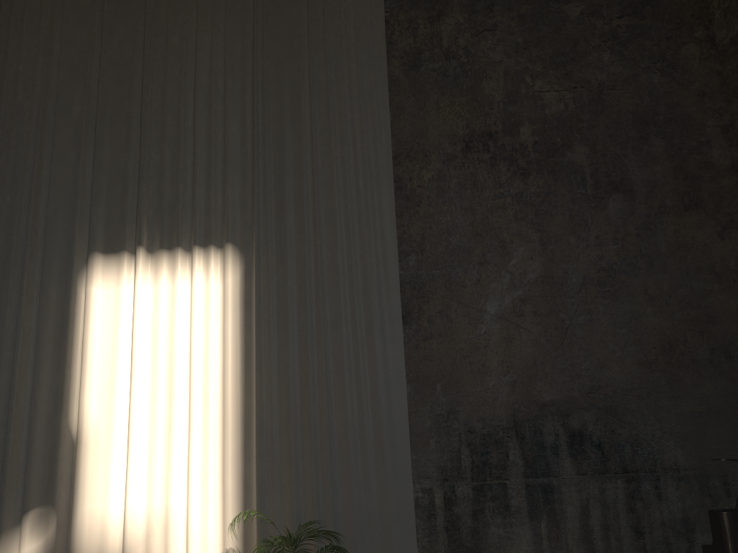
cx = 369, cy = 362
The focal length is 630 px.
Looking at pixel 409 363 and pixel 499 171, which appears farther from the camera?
pixel 499 171

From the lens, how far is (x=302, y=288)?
7077 millimetres

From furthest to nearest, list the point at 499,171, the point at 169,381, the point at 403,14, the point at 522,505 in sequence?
1. the point at 403,14
2. the point at 499,171
3. the point at 169,381
4. the point at 522,505

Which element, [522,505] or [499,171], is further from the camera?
[499,171]

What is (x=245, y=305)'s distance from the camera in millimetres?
7111

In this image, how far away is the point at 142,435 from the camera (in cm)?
685

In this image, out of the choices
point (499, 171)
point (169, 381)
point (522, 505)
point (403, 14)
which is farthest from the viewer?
point (403, 14)

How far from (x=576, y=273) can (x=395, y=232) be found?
2.08 m

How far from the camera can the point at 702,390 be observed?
262 inches

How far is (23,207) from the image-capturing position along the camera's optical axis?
7597mm

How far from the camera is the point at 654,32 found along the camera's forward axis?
7676 mm

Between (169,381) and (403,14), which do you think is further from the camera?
(403,14)

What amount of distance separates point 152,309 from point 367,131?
3.25 meters

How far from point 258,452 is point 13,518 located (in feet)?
9.01

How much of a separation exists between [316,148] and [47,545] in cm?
526

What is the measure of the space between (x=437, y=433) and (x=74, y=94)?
6.14 metres

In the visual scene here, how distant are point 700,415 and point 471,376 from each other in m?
2.39

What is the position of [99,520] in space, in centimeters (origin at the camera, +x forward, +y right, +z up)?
(665, -282, -166)

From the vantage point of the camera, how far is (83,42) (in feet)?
26.5

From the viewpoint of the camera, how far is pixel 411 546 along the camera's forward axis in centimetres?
639

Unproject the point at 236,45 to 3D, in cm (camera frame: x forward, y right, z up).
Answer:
(787, -165, 393)

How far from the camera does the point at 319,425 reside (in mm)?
6696

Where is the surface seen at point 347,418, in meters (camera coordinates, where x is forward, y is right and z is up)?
(6.68, -0.23, -0.60)
